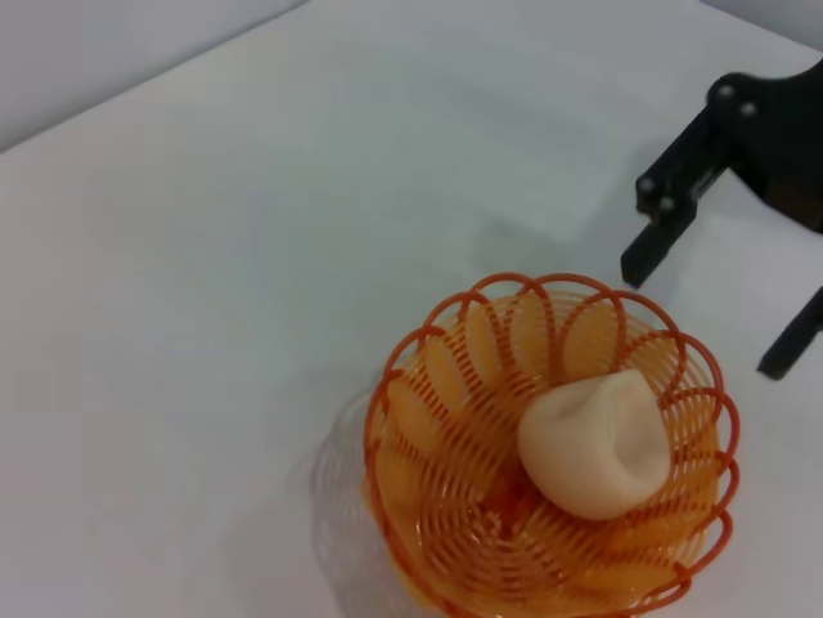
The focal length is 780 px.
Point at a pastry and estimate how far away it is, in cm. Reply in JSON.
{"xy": [596, 444], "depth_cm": 30.6}
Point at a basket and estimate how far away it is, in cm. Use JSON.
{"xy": [437, 470], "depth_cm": 32.1}
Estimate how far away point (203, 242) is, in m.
0.40
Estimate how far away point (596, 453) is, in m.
0.30
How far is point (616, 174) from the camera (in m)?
0.53
